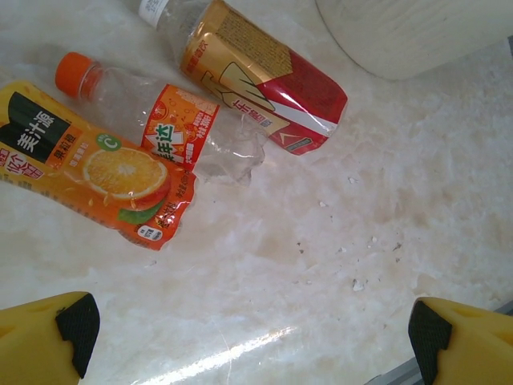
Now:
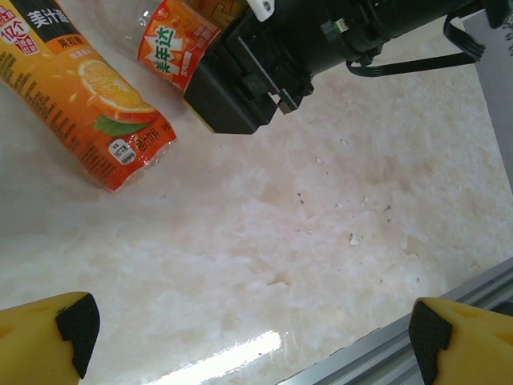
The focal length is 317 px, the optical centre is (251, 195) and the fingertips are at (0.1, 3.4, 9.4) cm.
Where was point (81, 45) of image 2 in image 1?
[75, 142]
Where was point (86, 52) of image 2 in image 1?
[82, 150]
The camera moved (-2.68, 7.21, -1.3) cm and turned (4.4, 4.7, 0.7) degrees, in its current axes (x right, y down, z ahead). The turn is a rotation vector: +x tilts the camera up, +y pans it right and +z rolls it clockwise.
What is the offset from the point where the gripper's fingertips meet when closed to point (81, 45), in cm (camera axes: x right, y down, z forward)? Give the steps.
Same point in image 1: (75, 142)
Lens distortion: small
With the camera's turn undone = (75, 142) rotated by (-4.4, -4.7, -0.7) degrees = (41, 167)
Parallax in y = 167 - 45 = 122 px
Pixels from centre = 167 - 195 = -28 px
Depth = (focal length · move down - pixels from centre · move ahead) / parallax = (317 · 7.21 - (-28) · (-1.3)) / 122 = (2285.57 - 36.4) / 122 = 2249.17 / 122 = 18.4 cm
Right of the camera ≈ -10.0 cm
Down from the camera ≈ -8.8 cm
Offset = (right, down, depth) - fingertips = (-10.0, -8.8, 18.4) - (0.1, 3.4, 9.4) = (-10.1, -12.2, 9.0) cm
Between the fingers? no
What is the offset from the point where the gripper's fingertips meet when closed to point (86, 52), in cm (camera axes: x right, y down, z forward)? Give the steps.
Same point in image 1: (82, 150)
Lens distortion: small
With the camera's turn undone = (82, 150) rotated by (-4.4, -4.7, -0.7) degrees = (48, 175)
Parallax in y = 175 - 52 = 123 px
Pixels from centre = 175 - 195 = -20 px
Depth = (focal length · move down - pixels from centre · move ahead) / parallax = (317 · 7.21 - (-20) · (-1.3)) / 123 = (2285.57 - 26) / 123 = 2259.57 / 123 = 18.4 cm
Right of the camera ≈ -9.7 cm
Down from the camera ≈ -8.4 cm
Offset = (right, down, depth) - fingertips = (-9.7, -8.4, 18.4) - (0.1, 3.4, 9.4) = (-9.8, -11.8, 9.0) cm
Between the fingers? no
